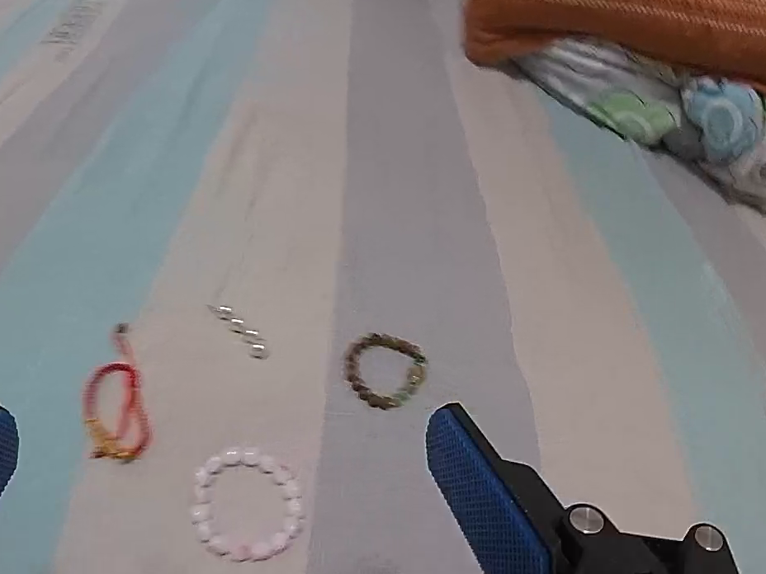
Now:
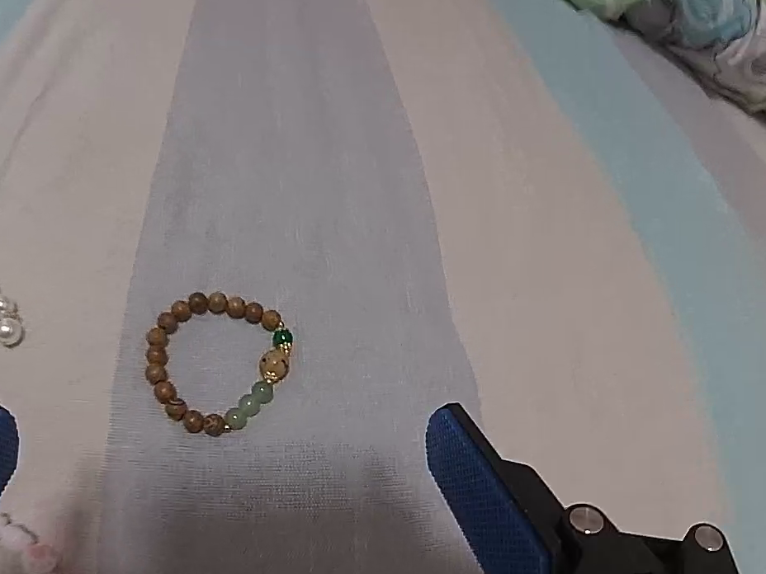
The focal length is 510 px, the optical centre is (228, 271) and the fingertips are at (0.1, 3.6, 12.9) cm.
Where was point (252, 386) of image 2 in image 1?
[404, 385]
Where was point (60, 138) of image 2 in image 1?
[271, 235]
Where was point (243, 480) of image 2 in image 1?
[400, 433]
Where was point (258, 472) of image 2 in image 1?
[408, 430]
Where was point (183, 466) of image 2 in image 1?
[367, 425]
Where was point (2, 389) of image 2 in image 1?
[256, 382]
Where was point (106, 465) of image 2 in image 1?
[323, 423]
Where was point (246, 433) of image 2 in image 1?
[401, 409]
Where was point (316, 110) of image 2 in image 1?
[434, 227]
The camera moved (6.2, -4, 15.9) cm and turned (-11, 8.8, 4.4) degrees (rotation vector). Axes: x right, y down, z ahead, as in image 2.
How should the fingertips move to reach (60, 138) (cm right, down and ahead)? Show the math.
In image 1: (271, 235)
Lens distortion: too large to triangulate
Depth ~ 28.0 cm
Right of the camera ~ -9.8 cm
Down from the camera ~ -7.8 cm
From the fingertips = (right, down, depth) - fingertips = (-9.8, -7.8, 28.0) - (0.1, 3.6, 12.9) = (-9.9, -11.4, 15.1) cm
If I closed now, would that point be between the fingertips? no
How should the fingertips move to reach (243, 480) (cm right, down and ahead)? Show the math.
In image 1: (400, 433)
Lens distortion: large, but it has little effect on this depth
Corrected for the turn = (400, 433) rotated by (11, -8.8, -4.4) degrees = (319, 316)
Disparity in y = 316 - 480 = -164 px
Pixels from centre = 316 - 271 = 45 px
Depth = (focal length * move down - pixels from centre * move ahead) / disparity = (510 * (-4) - 45 * 15.9) / (-164) = (-2040 - 715.5) / (-164) = -2755.5 / (-164) = 16.8 cm
Right of the camera ~ 0.5 cm
Down from the camera ~ 7.3 cm
From the fingertips = (right, down, depth) - fingertips = (0.5, 7.3, 16.8) - (0.1, 3.6, 12.9) = (0.4, 3.7, 3.9) cm
If I closed now, would that point be between the fingertips? no
